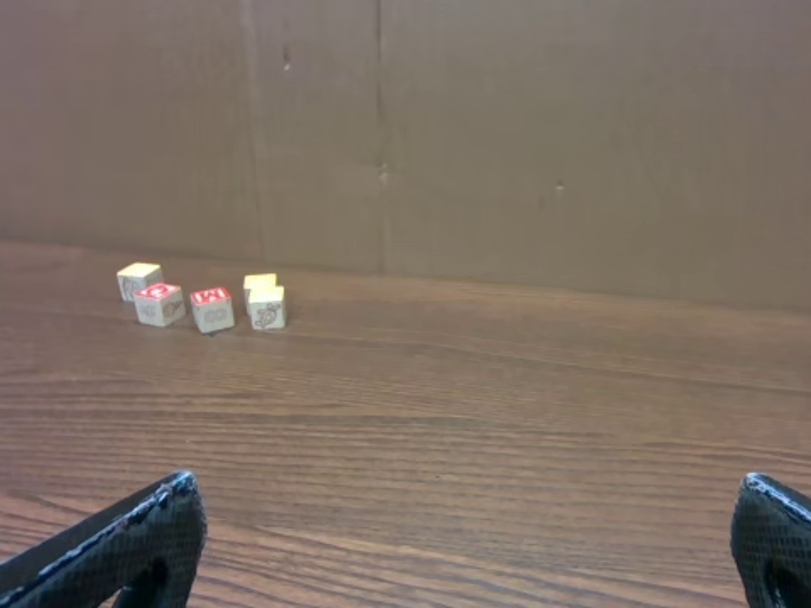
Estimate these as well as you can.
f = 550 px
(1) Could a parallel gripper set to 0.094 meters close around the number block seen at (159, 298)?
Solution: Yes.
